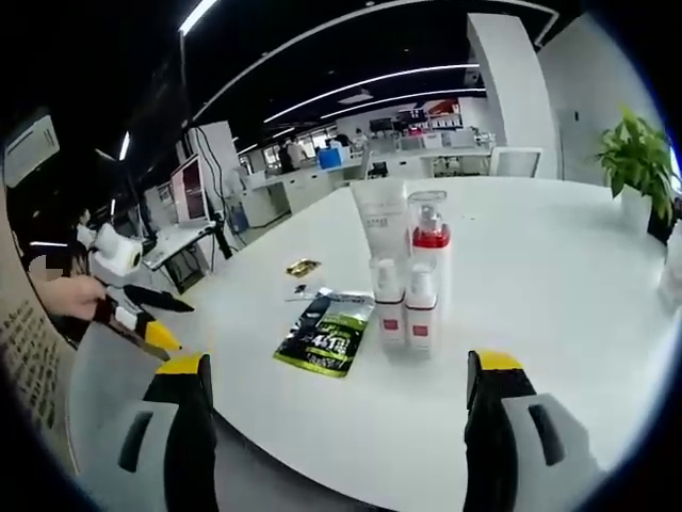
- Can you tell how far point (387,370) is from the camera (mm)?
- About 226 millimetres.
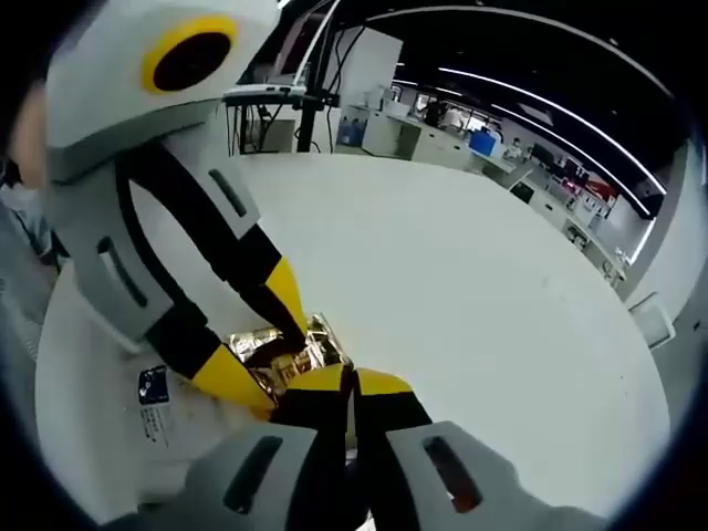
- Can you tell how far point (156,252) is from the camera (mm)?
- About 156 millimetres.
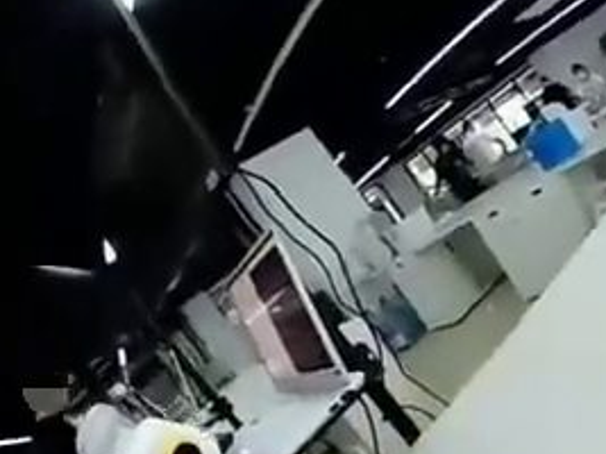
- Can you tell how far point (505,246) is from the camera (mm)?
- About 2879 millimetres.
